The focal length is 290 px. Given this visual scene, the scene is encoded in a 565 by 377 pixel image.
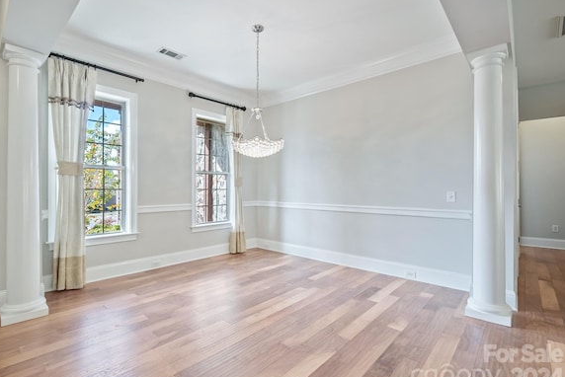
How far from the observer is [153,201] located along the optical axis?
411cm

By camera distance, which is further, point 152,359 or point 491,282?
point 491,282

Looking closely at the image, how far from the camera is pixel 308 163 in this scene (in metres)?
4.91

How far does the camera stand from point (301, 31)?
322cm

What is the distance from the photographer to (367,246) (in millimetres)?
4220

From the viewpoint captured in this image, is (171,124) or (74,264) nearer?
(74,264)

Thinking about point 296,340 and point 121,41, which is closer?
point 296,340

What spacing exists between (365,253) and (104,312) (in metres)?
3.32

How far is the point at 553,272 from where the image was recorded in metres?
4.25

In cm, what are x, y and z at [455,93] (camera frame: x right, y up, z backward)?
(203, 112, -350)

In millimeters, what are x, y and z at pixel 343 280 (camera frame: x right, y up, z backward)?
(773, -1188, -3725)

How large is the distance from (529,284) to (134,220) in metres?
5.17

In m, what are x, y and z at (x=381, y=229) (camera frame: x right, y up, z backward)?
(1.38, -0.58, -4.10)

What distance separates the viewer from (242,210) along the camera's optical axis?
5.24 metres

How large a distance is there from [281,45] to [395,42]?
137 cm

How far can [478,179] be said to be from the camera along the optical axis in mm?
2762

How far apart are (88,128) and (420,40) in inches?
167

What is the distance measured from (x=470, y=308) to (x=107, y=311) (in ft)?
11.2

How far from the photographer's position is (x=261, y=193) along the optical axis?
5.64m

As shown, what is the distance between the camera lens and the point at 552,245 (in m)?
5.94

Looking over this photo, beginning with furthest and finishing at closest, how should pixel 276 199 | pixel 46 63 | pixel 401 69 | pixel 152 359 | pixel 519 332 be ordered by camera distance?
pixel 276 199
pixel 401 69
pixel 46 63
pixel 519 332
pixel 152 359

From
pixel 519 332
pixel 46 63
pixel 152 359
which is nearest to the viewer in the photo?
pixel 152 359

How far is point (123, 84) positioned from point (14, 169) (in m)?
1.83
